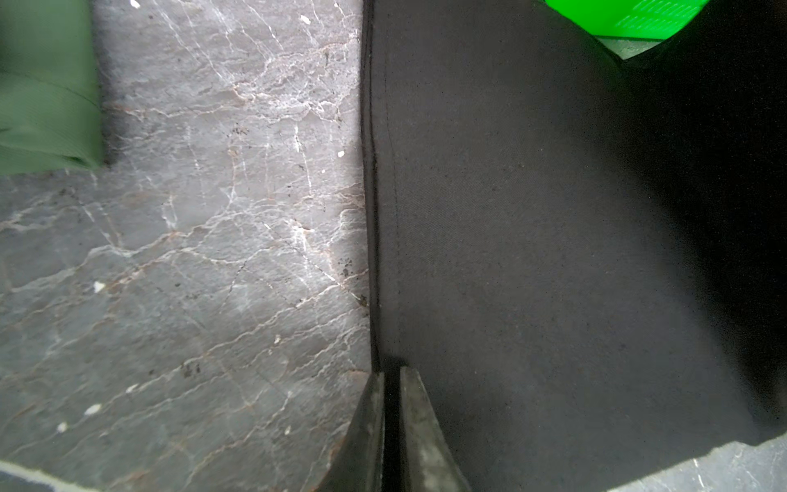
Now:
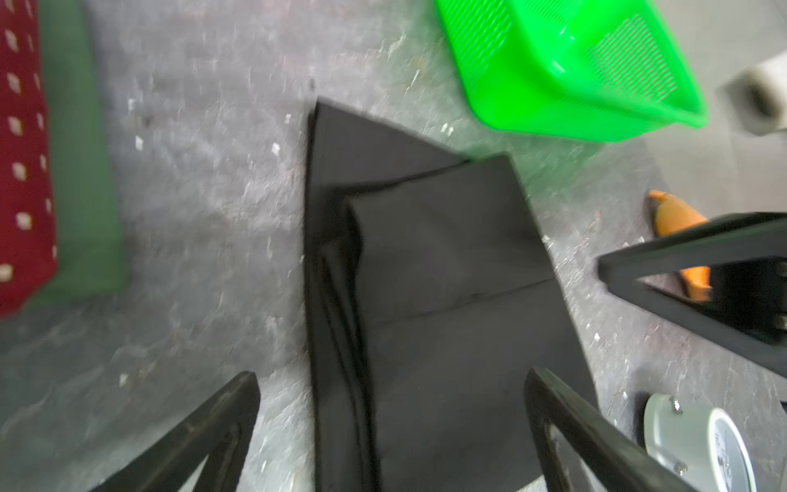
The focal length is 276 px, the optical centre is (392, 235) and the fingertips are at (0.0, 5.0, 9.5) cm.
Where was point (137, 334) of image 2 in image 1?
[120, 233]
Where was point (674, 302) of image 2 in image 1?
out of view
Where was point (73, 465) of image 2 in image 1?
[25, 396]
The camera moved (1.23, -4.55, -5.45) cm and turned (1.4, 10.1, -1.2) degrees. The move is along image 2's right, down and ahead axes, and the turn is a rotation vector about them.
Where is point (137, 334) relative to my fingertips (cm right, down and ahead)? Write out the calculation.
Same point in image 1: (120, 233)
Lens distortion: small
With the camera's turn undone = (120, 233) rotated by (-1.4, -10.1, 1.2) degrees = (3, 232)
Disparity in x = 3 − 137 = -134 px
Pixels from centre = 3 − 392 = -389 px
Depth = (focal length × move right − pixels from centre × move ahead) ÷ disparity = (276 × 1.23 − (-389) × (-5.45)) ÷ (-134) = (339.48 − 2120.05) ÷ (-134) = -1780.57 ÷ (-134) = 13.3 cm
Right of the camera ≈ -12.4 cm
Down from the camera ≈ 4.5 cm
From the fingertips = (right, down, depth) − fingertips = (-12.4, 4.5, 13.3) − (0.0, 5.0, 9.5) = (-12.4, -0.5, 3.8) cm
Would closing now pinch that exact spot? no
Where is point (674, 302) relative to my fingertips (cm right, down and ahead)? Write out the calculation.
Same point in image 1: out of view, so can't triangulate
Depth by eye ≈ 13.4 cm
Right of the camera ≈ 13.7 cm
Down from the camera ≈ 3.1 cm
From the fingertips = (right, down, depth) − fingertips = (13.7, 3.1, 13.4) − (0.0, 5.0, 9.5) = (13.7, -1.9, 3.9) cm
Would closing now pinch that exact spot? no
